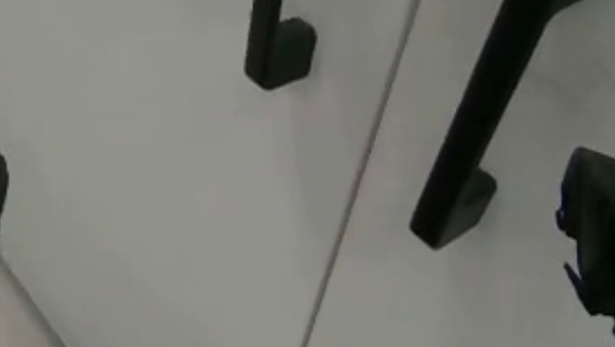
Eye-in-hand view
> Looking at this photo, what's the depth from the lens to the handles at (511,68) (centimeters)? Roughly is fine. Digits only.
16
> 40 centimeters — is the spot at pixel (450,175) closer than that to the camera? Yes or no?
Yes.
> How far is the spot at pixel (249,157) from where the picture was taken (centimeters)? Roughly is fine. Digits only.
30
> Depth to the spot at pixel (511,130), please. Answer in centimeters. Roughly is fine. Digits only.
20
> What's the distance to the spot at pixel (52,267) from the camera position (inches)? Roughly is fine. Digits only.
24
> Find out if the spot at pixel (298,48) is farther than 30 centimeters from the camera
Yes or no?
No.
